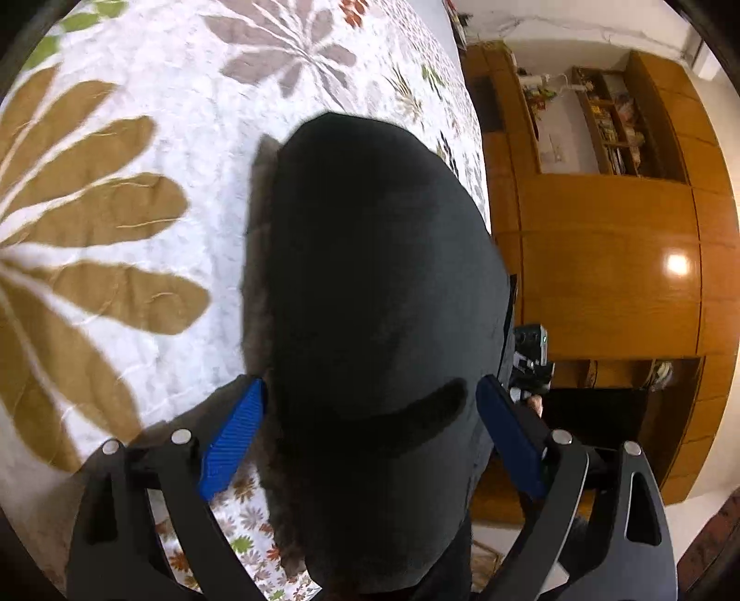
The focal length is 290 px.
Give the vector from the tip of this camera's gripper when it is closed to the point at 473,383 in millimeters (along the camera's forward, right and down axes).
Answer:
(3, 52, 6)

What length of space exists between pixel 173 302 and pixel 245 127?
0.294 feet

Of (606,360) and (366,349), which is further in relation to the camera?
(606,360)

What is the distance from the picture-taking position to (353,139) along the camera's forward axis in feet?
0.337

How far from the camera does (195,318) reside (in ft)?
0.320

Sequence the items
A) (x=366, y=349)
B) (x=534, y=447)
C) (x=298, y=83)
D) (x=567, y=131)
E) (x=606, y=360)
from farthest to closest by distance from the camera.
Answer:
1. (x=567, y=131)
2. (x=606, y=360)
3. (x=298, y=83)
4. (x=366, y=349)
5. (x=534, y=447)

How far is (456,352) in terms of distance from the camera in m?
0.119

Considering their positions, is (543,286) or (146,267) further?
(543,286)

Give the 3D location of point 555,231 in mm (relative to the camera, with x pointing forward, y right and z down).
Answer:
(1459, 1149, -447)

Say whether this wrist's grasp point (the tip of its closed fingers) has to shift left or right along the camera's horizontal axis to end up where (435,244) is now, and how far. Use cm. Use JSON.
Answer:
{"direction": "right", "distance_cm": 2.6}

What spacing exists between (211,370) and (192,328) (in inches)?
0.77

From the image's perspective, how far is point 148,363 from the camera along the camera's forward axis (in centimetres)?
7.8

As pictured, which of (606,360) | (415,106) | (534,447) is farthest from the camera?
(606,360)

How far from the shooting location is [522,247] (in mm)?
1582

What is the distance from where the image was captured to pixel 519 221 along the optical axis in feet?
5.126

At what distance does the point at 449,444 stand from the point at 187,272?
0.134m

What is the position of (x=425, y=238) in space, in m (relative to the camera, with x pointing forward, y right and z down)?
(0.106, 0.021, -0.025)

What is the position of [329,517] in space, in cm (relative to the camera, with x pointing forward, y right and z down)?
(10.6, -2.0, 10.2)

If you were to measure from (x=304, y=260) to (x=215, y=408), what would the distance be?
0.215 feet

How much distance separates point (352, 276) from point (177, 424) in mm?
91

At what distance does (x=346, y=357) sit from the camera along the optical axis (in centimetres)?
10.4

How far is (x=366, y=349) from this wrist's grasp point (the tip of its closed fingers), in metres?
0.033

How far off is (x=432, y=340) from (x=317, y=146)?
9.3 centimetres

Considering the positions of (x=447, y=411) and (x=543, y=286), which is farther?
(x=543, y=286)

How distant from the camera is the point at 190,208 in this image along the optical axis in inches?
3.69

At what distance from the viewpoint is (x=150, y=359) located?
79 millimetres

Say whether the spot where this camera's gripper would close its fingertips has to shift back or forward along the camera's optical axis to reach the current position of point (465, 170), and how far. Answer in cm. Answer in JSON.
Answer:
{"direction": "forward", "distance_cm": 34.6}
